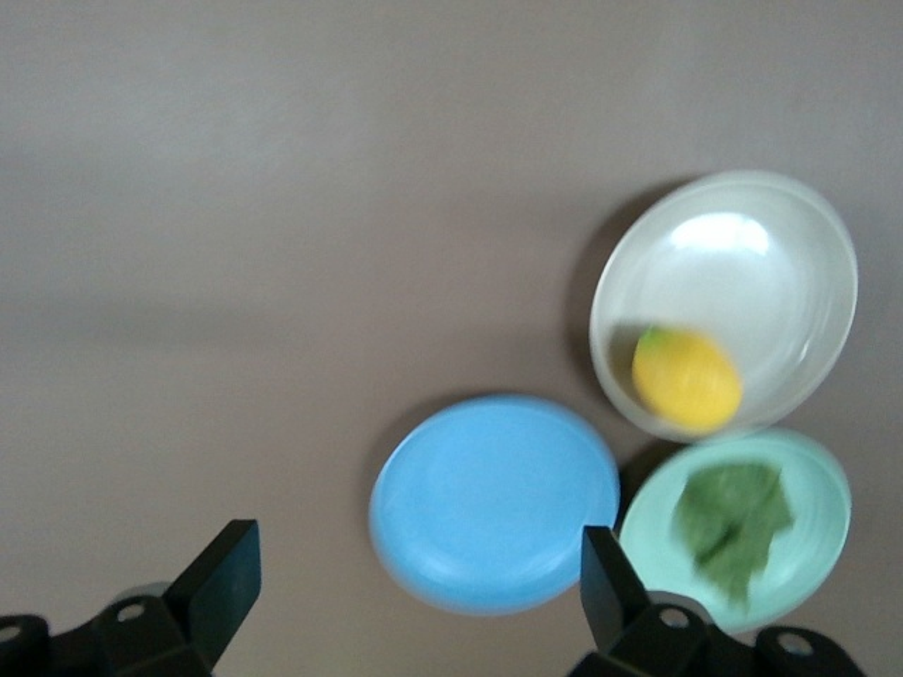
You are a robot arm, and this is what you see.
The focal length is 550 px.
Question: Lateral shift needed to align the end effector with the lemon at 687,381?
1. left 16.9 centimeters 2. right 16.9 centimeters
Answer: 2. right 16.9 centimeters

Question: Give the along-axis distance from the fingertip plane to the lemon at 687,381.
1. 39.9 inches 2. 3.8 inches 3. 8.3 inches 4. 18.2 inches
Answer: 3. 8.3 inches

